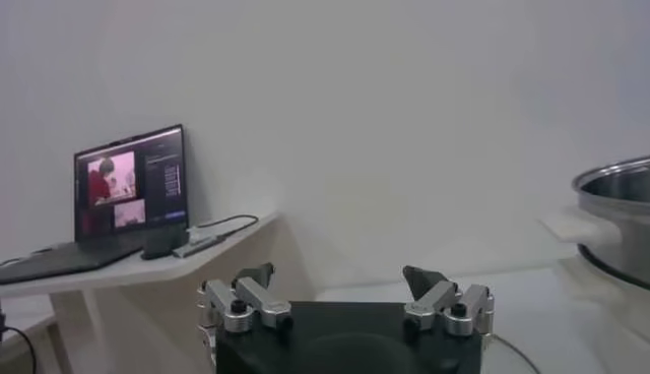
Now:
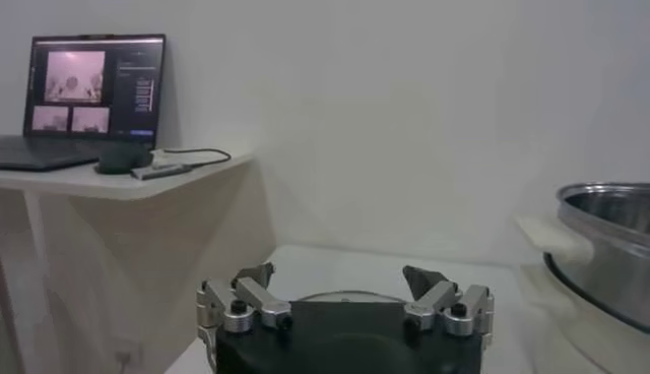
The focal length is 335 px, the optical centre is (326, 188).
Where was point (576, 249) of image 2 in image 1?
[602, 233]
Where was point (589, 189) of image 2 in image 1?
[605, 172]
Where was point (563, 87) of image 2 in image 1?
[555, 80]
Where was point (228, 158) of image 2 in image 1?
[255, 220]
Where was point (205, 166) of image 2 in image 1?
[237, 232]
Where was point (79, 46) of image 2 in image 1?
[112, 152]
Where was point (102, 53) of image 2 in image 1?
[131, 153]
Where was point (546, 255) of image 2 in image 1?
[581, 247]
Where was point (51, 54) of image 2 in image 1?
[90, 164]
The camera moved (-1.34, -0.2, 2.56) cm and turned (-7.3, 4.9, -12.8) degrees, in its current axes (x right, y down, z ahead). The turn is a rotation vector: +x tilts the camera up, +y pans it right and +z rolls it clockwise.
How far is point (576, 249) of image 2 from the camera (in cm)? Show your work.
Same point in image 1: (602, 233)
Lens distortion: small
Without the rotation = (602, 233) rotated by (7.3, -4.9, 12.8) degrees = (542, 241)
Shift in x = 542 − 576 = -34 px
Pixels from centre = 542 − 326 = 216 px
Depth = (focal length × move right − pixels from centre × move ahead) / shift = (335 × (-1.34) − 216 × 2.56) / (-34) = (-448.9 − 552.96) / (-34) = -1001.86 / (-34) = 29.5 cm
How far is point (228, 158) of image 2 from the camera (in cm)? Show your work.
Same point in image 1: (255, 220)
Lens distortion: small
Without the rotation = (255, 220) rotated by (7.3, -4.9, 12.8) degrees = (224, 158)
Shift in x = 224 − 228 = -4 px, too small to triangulate
Estimated depth ≈ 60.5 cm
